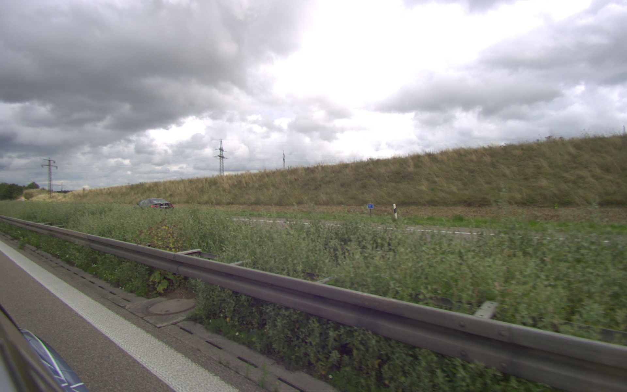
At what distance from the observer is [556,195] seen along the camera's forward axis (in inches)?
705

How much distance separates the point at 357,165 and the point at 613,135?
18663mm

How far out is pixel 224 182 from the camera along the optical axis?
45.2 m

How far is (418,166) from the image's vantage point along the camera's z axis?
89.0 feet

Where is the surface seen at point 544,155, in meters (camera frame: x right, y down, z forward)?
(15.54, -2.52, 21.46)

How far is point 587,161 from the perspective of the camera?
62.5 feet

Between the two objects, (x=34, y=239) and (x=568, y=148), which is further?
(x=568, y=148)

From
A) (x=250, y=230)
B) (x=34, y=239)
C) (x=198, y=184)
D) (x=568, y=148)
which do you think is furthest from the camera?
(x=198, y=184)

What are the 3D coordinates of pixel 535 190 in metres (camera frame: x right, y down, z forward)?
(13.20, -0.25, 18.93)

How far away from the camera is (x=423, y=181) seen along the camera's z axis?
24548 mm

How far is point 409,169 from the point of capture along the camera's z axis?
88.2 ft

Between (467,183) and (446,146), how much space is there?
19.1ft

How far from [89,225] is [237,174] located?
4059cm

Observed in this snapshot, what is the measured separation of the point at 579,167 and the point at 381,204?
11935 mm

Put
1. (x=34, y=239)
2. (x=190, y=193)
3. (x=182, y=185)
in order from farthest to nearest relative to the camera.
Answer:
(x=182, y=185) → (x=190, y=193) → (x=34, y=239)

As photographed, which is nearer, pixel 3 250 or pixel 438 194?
pixel 3 250

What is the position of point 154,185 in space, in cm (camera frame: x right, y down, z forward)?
(-2964, -186, 6278)

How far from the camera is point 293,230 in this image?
574 centimetres

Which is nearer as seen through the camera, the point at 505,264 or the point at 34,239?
the point at 505,264

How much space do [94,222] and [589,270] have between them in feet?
32.5

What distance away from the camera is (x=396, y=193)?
2482cm

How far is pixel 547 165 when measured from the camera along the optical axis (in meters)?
20.2

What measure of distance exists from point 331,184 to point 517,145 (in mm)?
15006
